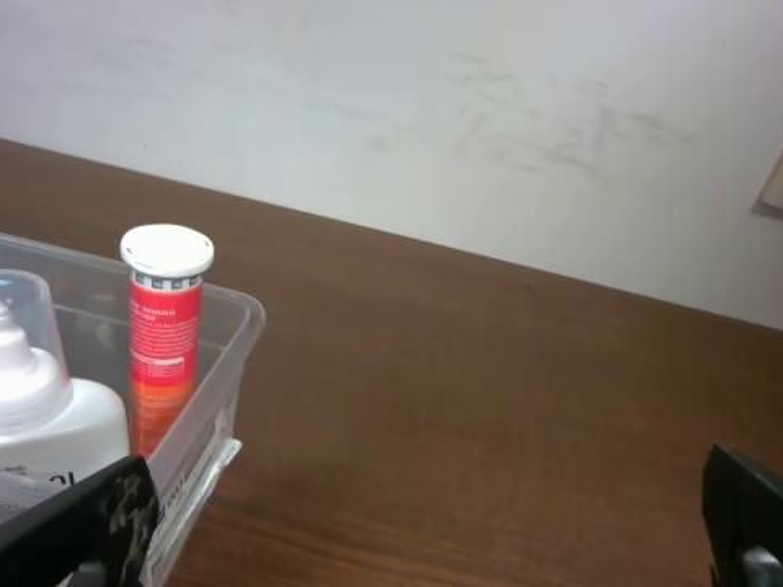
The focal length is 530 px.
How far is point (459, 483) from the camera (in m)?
0.321
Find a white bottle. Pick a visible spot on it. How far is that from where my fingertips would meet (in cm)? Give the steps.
Where the fingertips would meet: pixel (406, 486), depth: about 9.5 cm
White bottle: pixel (30, 423), depth: about 16.6 cm
Forward = object depth - fingertip depth = 16.6 - 9.5 = 7.1 cm
Right of the fingertips: about -11.9 cm
Down from the fingertips: about 0.7 cm
Total distance = sqrt(forward^2 + right^2 + down^2) = sqrt(7.1^2 + (-11.9)^2 + 0.7^2) = 13.9 cm
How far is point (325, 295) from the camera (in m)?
0.476
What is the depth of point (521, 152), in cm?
57.5
